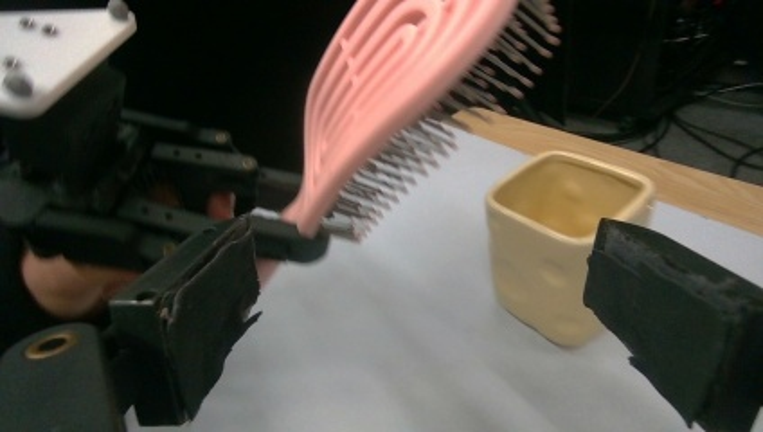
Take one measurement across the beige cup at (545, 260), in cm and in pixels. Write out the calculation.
True span ≈ 12.5 cm
Edges: (521, 318), (588, 159)
Span in the image = √((588 − 521)² + (318 − 159)²) = 173 px
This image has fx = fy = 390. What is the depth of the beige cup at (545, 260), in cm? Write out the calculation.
Distance from the camera = focal length × true span ÷ span in the image = 390 × 12.5 ÷ 173 = 28.2 cm
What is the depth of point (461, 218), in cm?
42.5
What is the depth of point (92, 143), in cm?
16.3
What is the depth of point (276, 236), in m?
0.17
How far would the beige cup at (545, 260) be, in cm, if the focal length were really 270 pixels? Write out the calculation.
Distance from the camera = focal length × true span ÷ span in the image = 270 × 12.5 ÷ 173 = 19.5 cm
